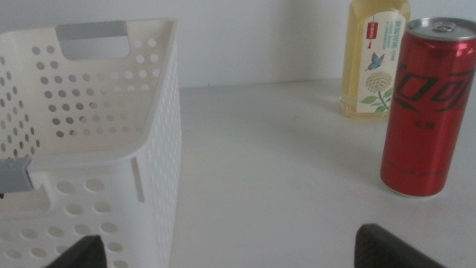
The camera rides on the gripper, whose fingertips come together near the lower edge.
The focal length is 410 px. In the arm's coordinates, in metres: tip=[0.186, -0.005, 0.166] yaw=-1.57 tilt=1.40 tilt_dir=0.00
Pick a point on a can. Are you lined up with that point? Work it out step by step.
Can: at (425, 106)
Spot straight below the gripper: below the image
Gap right in the image ≈ 0.153 m
Gap up in the image ≈ 0.206 m
Image right, in the arm's axes = (cos(yaw), sin(yaw)) = (cos(-1.57), sin(-1.57)) = (0.001, -1.000)
Image up, in the arm's axes = (-sin(yaw), cos(yaw)) = (1.000, 0.001)
Move = gap right · image right + gap up · image up = 0.153 · (0.001, -1.000) + 0.206 · (1.000, 0.001) = (0.206, -0.153) m
Goal = tip + move = (0.186, -0.005) + (0.206, -0.153) = (0.392, -0.158) m
Distance to move = √(0.206² + (-0.153)²) = 0.257 m
Lined up (within 0.02 m)? 0.257 ≥ 0.02, so no
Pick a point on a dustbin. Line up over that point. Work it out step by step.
Dustbin: at (68, 146)
Spot straight below the gripper: below the image
Gap right in the image ≈ -0.187 m
Gap up in the image ≈ 0.332 m
Image right, in the arm's axes = (cos(yaw), sin(yaw)) = (cos(-1.57), sin(-1.57)) = (0.001, -1.000)
Image up, in the arm's axes = (-sin(yaw), cos(yaw)) = (1.000, 0.001)
Move = gap right · image right + gap up · image up = -0.187 · (0.001, -1.000) + 0.332 · (1.000, 0.001) = (0.332, 0.187) m
Goal = tip + move = (0.186, -0.005) + (0.332, 0.187) = (0.518, 0.182) m
Distance to move = √(0.332² + 0.187²) = 0.381 m
Lined up before the move (within 0.02 m)? 0.381 ≥ 0.02, so no
